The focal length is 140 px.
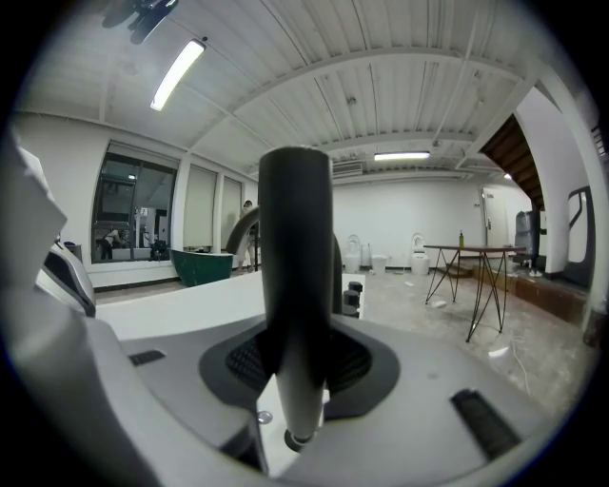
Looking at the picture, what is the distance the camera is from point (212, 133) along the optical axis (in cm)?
207.1

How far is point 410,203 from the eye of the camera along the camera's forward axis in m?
3.410

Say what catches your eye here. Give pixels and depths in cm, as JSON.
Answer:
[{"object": "bathtub", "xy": [181, 299], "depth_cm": 48.9}]

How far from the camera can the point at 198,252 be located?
3.267 meters

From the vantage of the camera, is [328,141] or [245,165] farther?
[245,165]

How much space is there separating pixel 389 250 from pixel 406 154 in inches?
98.90

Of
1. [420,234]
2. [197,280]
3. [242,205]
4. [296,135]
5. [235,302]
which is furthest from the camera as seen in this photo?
[242,205]

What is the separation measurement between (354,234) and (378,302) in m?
2.693

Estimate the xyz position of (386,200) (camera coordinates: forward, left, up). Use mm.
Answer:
(3719, -2422, 1196)

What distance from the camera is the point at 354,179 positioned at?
3.773 meters

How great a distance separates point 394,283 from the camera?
246.1cm

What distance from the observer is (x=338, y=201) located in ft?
14.374

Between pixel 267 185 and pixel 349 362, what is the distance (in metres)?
0.106

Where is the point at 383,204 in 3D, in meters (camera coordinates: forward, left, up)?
(3.761, -2.343, 1.087)

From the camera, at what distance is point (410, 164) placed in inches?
124.98

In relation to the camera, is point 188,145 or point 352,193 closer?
point 188,145

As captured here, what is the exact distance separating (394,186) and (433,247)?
10.000 feet

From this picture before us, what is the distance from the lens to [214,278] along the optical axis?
7.953 feet
